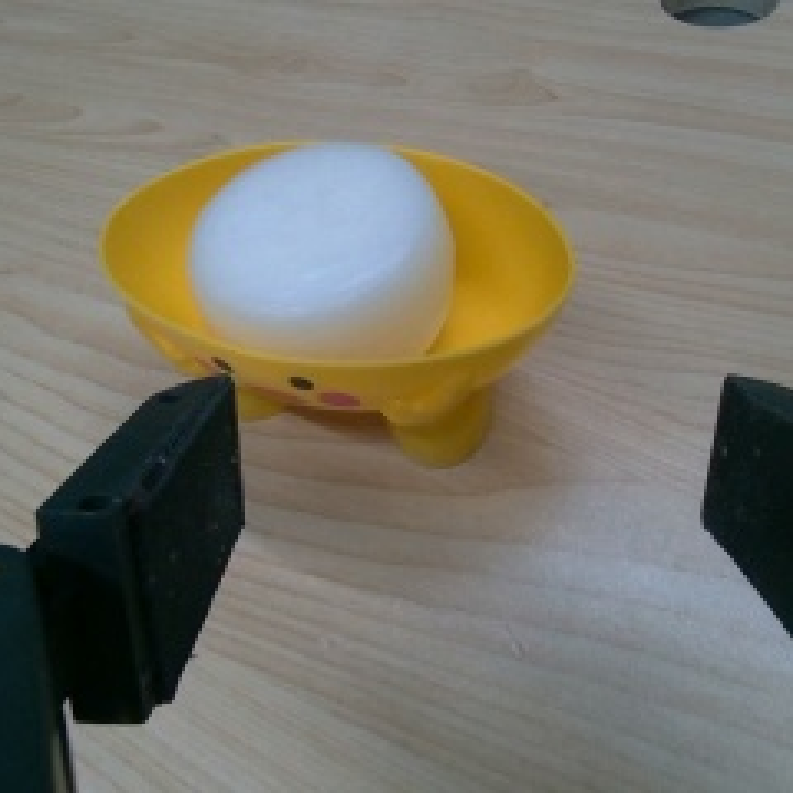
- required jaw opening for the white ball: 0.064 m
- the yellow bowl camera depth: 0.161 m
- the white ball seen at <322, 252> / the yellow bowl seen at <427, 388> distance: 0.040 m
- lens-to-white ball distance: 0.166 m
